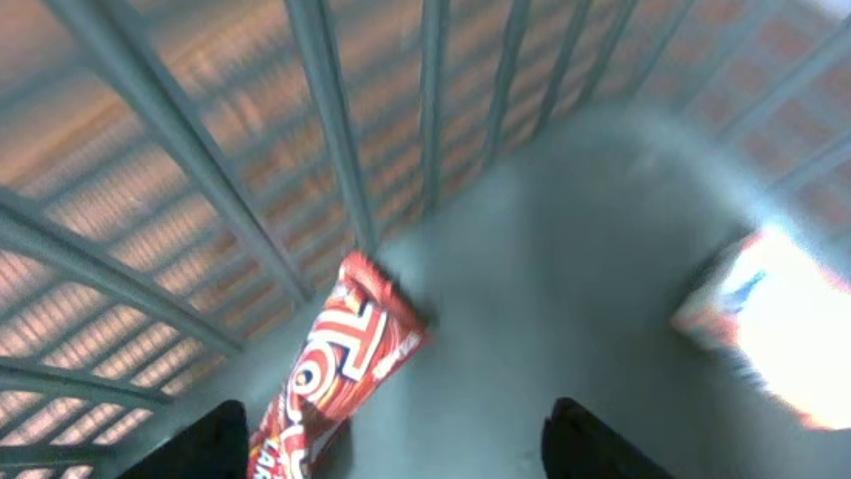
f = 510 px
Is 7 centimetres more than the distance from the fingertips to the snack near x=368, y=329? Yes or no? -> No.
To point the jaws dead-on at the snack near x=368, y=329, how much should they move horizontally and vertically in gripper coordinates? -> Left: 1.0 centimetres / down: 4.7 centimetres.
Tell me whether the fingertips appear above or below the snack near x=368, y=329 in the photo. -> Below.
